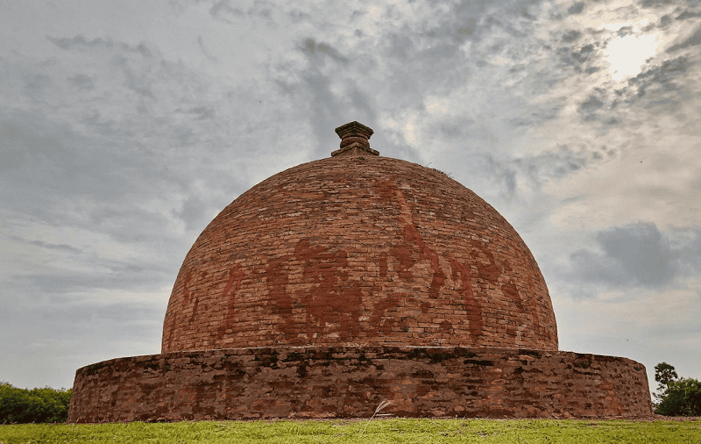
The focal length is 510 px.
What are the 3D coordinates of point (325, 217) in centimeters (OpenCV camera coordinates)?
(-45, -9, 927)

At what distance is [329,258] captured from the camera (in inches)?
339

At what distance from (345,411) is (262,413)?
3.63 feet

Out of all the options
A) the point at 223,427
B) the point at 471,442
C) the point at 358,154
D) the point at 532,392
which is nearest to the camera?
the point at 471,442

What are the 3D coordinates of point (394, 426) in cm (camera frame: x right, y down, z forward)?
(48, 222, 556)

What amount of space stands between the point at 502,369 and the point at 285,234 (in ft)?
14.2

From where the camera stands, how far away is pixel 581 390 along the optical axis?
24.4ft

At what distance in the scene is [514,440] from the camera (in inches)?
196

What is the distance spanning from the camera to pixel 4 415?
14211mm

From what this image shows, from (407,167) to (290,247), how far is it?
12.0ft

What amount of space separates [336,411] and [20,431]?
3.52m

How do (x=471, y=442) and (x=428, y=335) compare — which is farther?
(x=428, y=335)

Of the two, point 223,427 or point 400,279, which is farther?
point 400,279

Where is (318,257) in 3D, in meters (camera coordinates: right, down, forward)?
(-0.54, 0.60, 8.66)

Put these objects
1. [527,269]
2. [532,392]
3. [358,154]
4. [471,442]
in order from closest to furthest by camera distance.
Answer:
[471,442] → [532,392] → [527,269] → [358,154]

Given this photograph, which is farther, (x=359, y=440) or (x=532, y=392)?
(x=532, y=392)

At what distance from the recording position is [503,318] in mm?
8883

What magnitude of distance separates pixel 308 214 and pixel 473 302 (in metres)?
3.30

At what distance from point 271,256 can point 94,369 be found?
10.9ft

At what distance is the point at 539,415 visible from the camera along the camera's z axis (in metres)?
6.97

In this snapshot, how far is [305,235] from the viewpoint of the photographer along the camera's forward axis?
29.7 feet

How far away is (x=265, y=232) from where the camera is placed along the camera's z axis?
9.50 m

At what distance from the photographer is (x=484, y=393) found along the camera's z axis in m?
6.84
